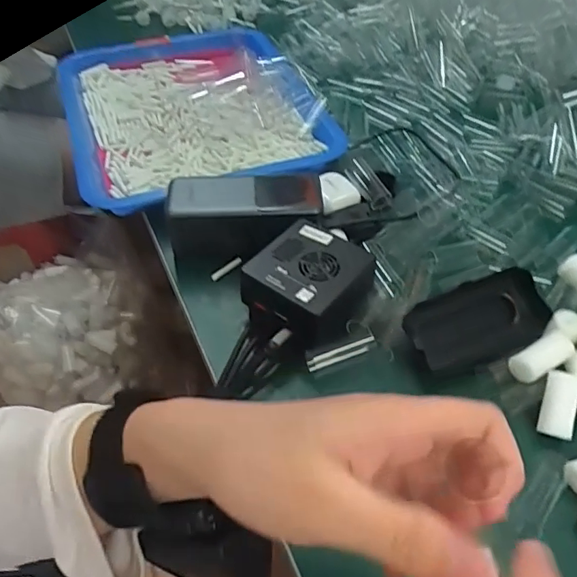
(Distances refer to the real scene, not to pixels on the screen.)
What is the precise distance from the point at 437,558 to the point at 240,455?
0.072m

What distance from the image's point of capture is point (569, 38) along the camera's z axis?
66.1 cm

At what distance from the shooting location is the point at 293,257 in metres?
0.392

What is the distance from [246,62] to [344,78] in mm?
122

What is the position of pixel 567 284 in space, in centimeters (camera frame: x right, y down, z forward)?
(21.2, -0.3, 40.2)

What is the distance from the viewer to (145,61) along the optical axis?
657 millimetres

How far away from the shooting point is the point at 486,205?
49.6 centimetres

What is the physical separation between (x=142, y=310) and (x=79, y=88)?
0.440 m

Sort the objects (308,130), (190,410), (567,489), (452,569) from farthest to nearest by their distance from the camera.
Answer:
(308,130), (567,489), (190,410), (452,569)

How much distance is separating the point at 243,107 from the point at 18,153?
0.471 metres

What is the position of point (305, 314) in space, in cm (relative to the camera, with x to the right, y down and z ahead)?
(1.2, 1.8, 36.5)

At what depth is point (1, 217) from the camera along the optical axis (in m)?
0.897

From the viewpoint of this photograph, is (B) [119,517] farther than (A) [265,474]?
Yes

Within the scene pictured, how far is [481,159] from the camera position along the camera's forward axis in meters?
0.541

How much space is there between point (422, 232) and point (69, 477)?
337mm

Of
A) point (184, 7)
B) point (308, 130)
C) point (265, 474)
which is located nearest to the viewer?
point (265, 474)

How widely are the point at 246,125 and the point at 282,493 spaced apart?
455 mm

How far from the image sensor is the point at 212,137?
55.0 cm

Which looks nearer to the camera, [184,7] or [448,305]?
[448,305]

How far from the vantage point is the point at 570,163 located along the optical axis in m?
0.540

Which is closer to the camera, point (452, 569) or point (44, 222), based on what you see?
point (452, 569)

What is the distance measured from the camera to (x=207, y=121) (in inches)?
22.62

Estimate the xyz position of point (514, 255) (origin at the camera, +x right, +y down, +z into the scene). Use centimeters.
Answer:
(18.8, -2.7, 44.1)
